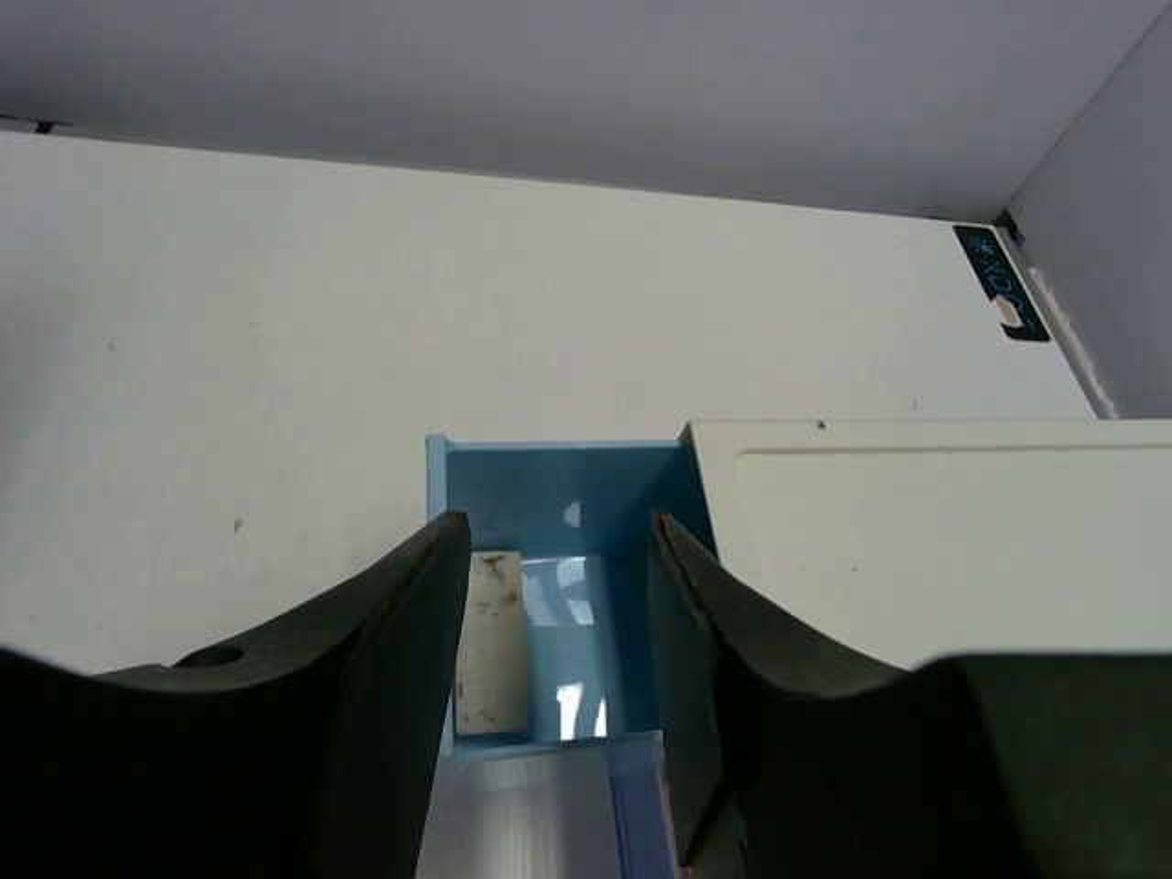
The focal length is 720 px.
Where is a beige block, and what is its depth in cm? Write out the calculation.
Location: (489, 641)
Endpoints: (491, 552), (491, 733)
Span in the image = 733 - 552 = 181 px
Real span: about 5.3 cm
Distance from the camera = focal length * real span / span in the image = 720 * 5.3 / 181 = 21.1 cm
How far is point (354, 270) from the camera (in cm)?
40.2
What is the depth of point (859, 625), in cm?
16.0
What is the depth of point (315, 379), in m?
0.359
